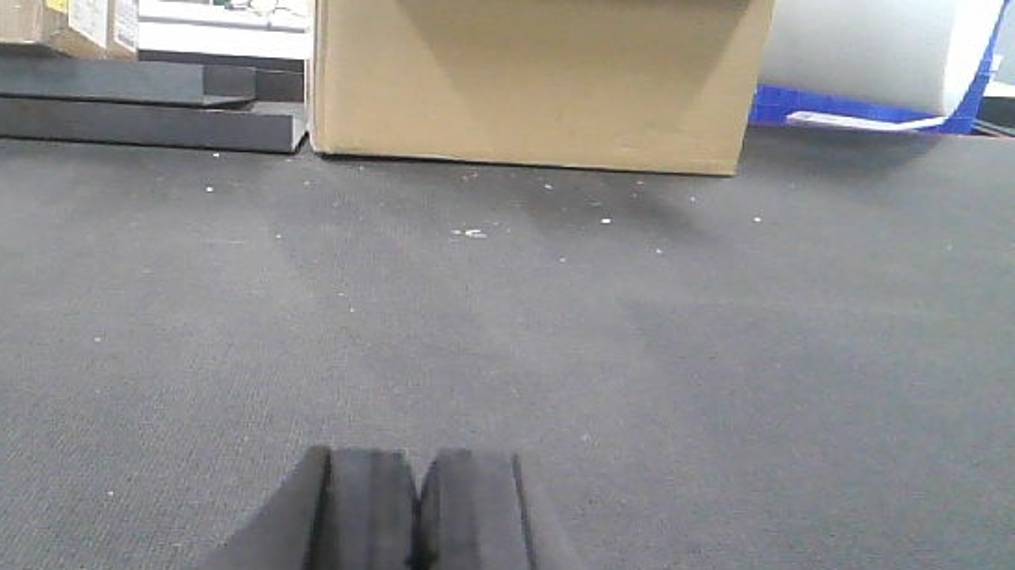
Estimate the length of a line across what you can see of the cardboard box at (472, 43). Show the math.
Real span ≈ 45.0 cm
Edge pixels: (312, 43), (763, 43)
Span in pixels = 763 - 312 = 451 px
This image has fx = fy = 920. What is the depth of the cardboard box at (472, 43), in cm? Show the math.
Depth = focal length * real span / span in pixels = 920 * 45.0 / 451 = 91.8 cm
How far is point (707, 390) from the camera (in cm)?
48.6
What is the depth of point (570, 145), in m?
0.937
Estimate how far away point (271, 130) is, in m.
0.911
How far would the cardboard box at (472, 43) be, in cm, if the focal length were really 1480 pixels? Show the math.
Depth = focal length * real span / span in pixels = 1480 * 45.0 / 451 = 147.7 cm
